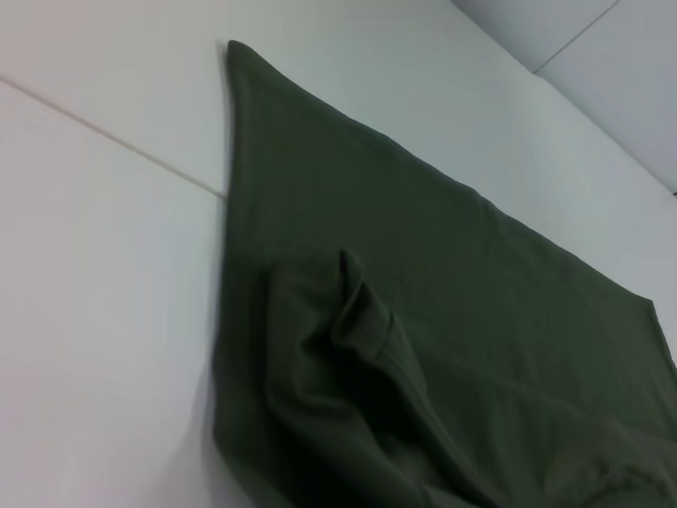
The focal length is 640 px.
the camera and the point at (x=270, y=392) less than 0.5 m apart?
yes
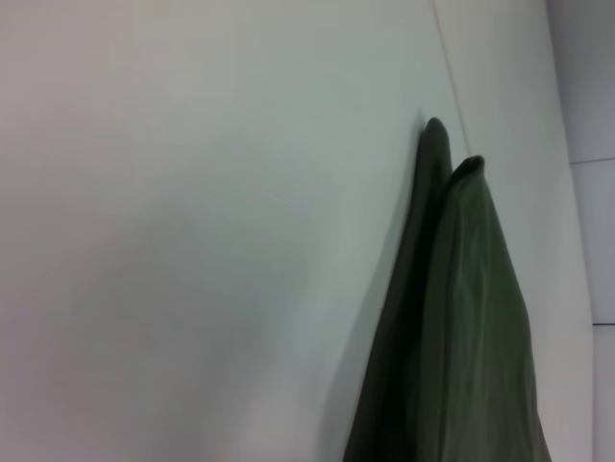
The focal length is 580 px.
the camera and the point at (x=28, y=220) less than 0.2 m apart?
yes
